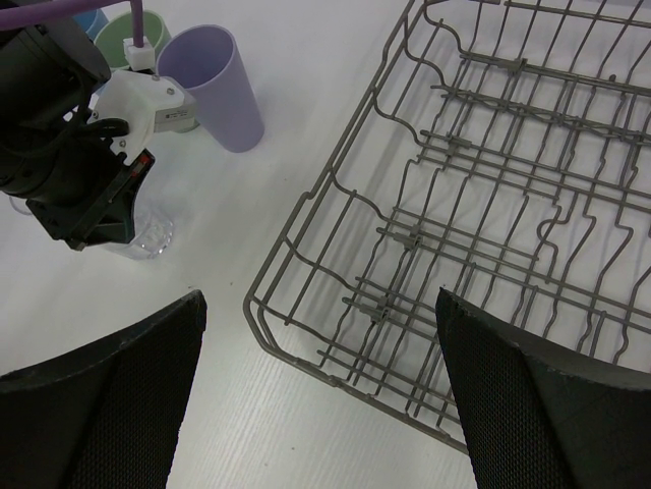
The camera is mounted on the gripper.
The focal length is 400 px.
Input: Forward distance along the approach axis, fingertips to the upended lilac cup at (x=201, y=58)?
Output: 36.4 centimeters
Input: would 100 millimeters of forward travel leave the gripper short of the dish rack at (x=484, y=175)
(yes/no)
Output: Yes
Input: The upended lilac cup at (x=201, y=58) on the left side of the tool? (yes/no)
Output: Yes
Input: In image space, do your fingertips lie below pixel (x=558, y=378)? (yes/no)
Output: No
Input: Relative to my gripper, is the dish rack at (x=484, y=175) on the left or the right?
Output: Right
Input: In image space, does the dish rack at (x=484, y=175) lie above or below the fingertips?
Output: Above
